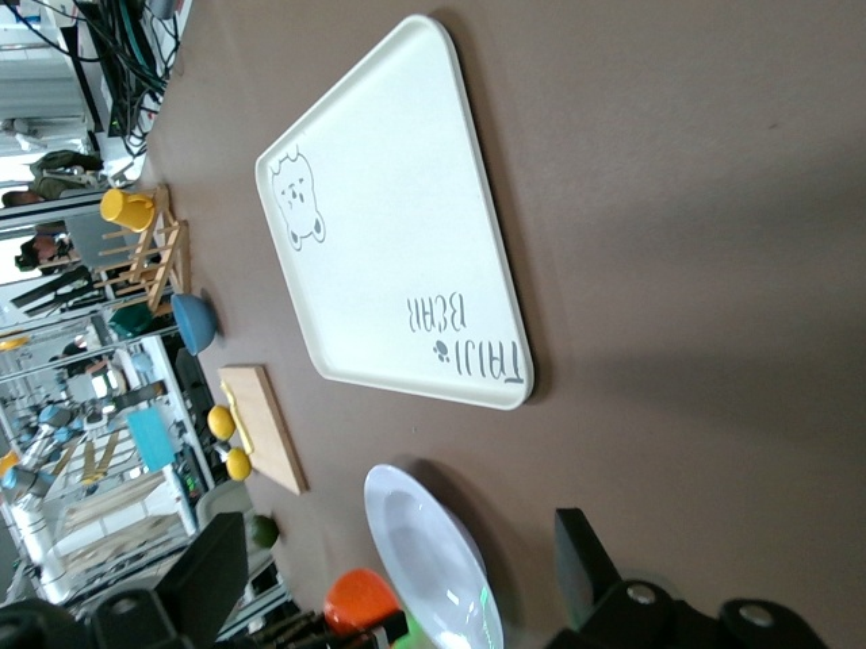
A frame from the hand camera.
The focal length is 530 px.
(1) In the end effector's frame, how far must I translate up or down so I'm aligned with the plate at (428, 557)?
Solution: down by 9.3 inches
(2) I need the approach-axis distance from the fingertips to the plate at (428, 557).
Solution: 14.9 inches
